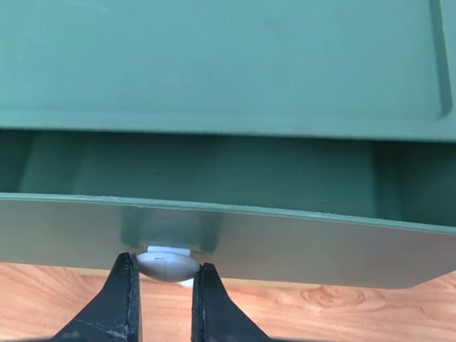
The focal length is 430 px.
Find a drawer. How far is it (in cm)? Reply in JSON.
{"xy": [285, 231], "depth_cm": 11.0}
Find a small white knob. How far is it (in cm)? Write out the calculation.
Position in the image: (167, 265)
Endpoints: (137, 261), (199, 268)
Size in the image = √((199 − 137)² + (268 − 261)²) = 62 px
Actual size ≈ 1.9 cm
Depth = focal length × actual size ÷ size in the image = 430 × 1.9 ÷ 62 = 13.2 cm
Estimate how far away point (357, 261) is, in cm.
12.7
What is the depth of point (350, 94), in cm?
13.1
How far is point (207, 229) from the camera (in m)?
0.113
